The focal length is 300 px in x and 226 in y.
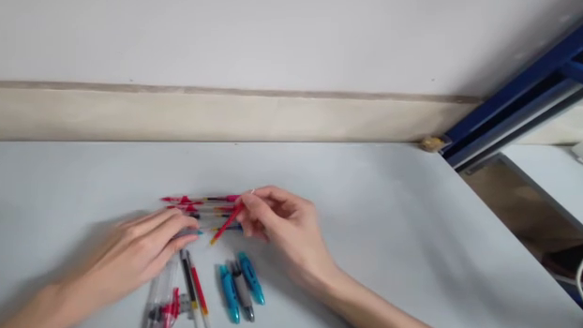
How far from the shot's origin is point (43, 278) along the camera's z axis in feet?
0.91

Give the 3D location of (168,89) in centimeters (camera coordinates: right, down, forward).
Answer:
(-17.5, -14.1, 38.3)

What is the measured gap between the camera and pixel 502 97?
1.670 ft

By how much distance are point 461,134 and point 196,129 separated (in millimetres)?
439

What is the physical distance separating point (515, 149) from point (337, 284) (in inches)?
19.95

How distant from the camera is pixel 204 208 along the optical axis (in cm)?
39.8

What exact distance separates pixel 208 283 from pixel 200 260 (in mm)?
30

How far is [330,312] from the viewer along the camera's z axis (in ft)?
1.14

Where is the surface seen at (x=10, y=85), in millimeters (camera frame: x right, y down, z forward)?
(-385, -139, 317)

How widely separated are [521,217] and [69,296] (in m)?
1.39

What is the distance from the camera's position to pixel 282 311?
0.35 meters

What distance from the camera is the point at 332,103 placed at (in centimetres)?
47.4

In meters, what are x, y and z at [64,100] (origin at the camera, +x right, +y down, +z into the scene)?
(-0.321, -0.117, 0.350)

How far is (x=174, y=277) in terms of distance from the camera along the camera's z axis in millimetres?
339

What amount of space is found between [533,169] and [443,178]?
19.9 cm

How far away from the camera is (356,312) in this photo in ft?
1.06

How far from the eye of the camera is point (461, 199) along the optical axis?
54.8 centimetres
